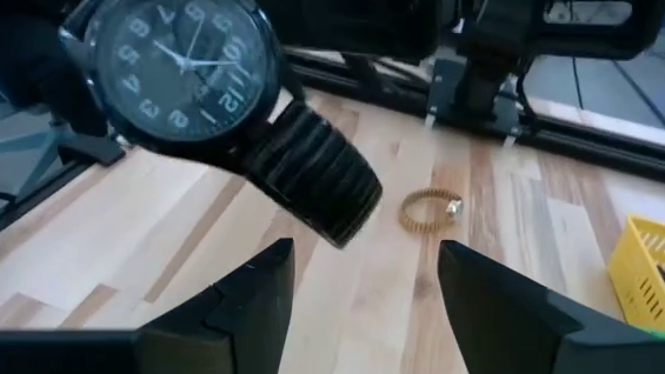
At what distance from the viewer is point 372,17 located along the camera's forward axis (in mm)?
118

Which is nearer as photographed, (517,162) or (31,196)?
(31,196)

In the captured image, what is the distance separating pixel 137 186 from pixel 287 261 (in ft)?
1.030

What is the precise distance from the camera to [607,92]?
10.127ft

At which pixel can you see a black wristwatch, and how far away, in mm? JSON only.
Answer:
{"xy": [179, 49], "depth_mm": 79}

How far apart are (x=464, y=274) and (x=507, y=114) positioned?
0.499 metres

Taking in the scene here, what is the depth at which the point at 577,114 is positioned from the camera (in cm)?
60.7

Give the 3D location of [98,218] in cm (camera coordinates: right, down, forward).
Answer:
(-19.7, 2.6, 32.0)

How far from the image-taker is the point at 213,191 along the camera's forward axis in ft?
1.199

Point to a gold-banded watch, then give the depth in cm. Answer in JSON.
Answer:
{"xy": [427, 207], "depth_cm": 39.1}

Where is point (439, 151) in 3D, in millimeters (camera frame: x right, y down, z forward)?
(133, -44, 476)

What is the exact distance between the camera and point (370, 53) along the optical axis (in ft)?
0.396

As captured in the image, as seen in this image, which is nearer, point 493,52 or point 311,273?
point 311,273

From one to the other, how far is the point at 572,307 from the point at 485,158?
17.39 inches

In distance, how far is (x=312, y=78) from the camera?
1.824 feet

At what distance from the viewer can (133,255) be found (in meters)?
0.296

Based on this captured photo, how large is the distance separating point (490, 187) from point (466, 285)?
0.376 metres

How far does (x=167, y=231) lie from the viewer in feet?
1.049
